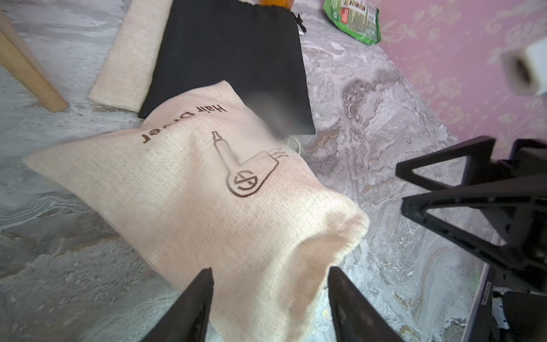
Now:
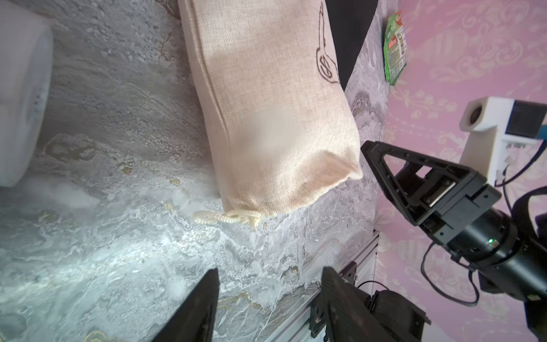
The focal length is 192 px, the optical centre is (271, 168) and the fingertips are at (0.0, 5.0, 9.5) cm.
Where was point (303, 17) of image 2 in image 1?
[200, 168]
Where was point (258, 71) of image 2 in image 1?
[190, 246]
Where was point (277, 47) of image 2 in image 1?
[194, 213]
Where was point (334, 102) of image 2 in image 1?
[270, 206]
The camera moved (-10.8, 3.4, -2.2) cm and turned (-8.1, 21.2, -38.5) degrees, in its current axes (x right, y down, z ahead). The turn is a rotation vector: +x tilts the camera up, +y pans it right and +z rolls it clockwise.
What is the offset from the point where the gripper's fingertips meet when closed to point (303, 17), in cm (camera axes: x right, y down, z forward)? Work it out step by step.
In image 1: (200, 168)
Lens distortion: small
With the camera's turn undone = (200, 168) rotated by (8.1, -21.2, 38.5) degrees = (135, 55)
Shift in x = 135 - 303 = -168 px
Pixels from centre = 135 - 271 = -136 px
Depth = (focal length * move right - pixels from centre * move ahead) / shift = (192 * (-10.8) - (-136) * (-2.2)) / (-168) = (-2073.6 - 299.2) / (-168) = -2372.8 / (-168) = 14.1 cm
Right of the camera ~ 2.4 cm
Down from the camera ~ -10.3 cm
Offset = (right, down, depth) - fingertips = (2.4, -10.3, 14.1) - (0.0, 5.0, 9.5) = (2.4, -15.3, 4.6) cm
Between the fingers? no
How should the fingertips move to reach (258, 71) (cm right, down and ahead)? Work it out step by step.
In image 1: (190, 246)
Lens distortion: small
With the camera's turn undone = (190, 246) rotated by (8.1, -21.2, 38.5) degrees = (59, 124)
Shift in x = 59 - 258 = -199 px
Pixels from centre = 59 - 271 = -212 px
Depth = (focal length * move right - pixels from centre * move ahead) / shift = (192 * (-10.8) - (-212) * (-2.2)) / (-199) = (-2073.6 - 466.4) / (-199) = -2540 / (-199) = 12.8 cm
Right of the camera ~ -0.8 cm
Down from the camera ~ -6.0 cm
Offset = (right, down, depth) - fingertips = (-0.8, -6.0, 12.8) - (0.0, 5.0, 9.5) = (-0.8, -11.0, 3.3) cm
Between the fingers? no
